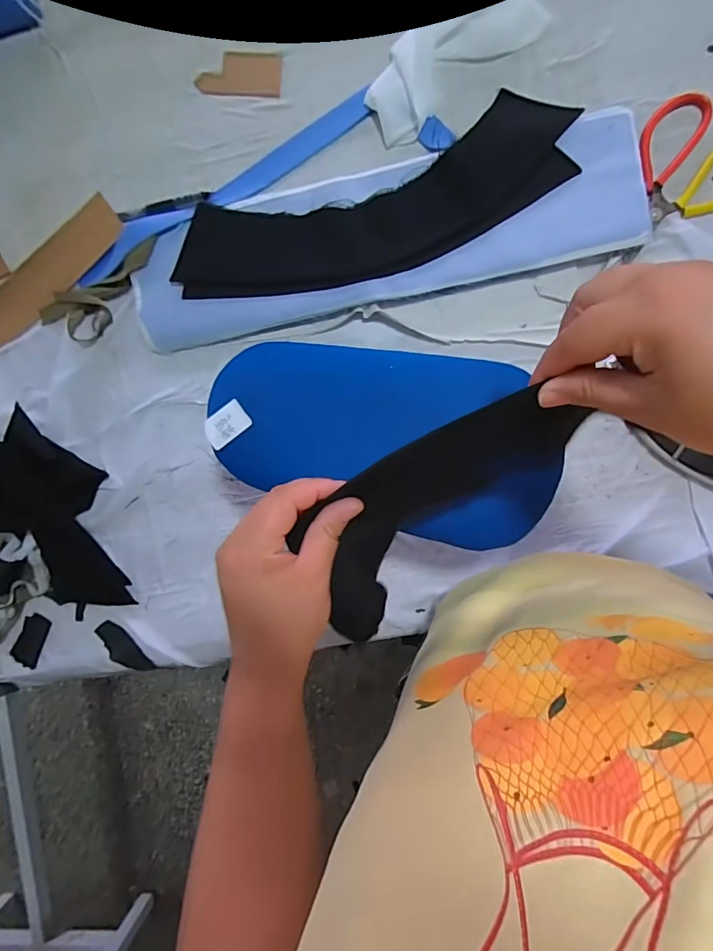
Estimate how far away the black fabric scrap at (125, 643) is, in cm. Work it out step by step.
Opposite edges: (103, 622), (145, 671)
Actual size ≈ 7.2 cm
Apparent size = √((145 − 103)² + (671 − 622)²) = 65 px
Focal length ≈ 460 px
Distance from the camera = focal length × actual size ÷ apparent size = 460 × 7.2 ÷ 65 = 51.0 cm
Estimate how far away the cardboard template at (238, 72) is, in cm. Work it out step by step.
Opposite edges: (195, 79), (281, 81)
Actual size ≈ 8.6 cm
Apparent size = √((281 − 195)² + (81 − 79)²) = 86 px
Distance from the camera = focal length × actual size ÷ apparent size = 460 × 8.6 ÷ 86 = 46.0 cm
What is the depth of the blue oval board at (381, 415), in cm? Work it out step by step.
Opposite edges: (206, 415), (563, 459)
Actual size ≈ 28.3 cm
Apparent size = √((563 − 206)² + (459 − 415)²) = 360 px
Distance from the camera = focal length × actual size ÷ apparent size = 460 × 28.3 ÷ 360 = 36.2 cm
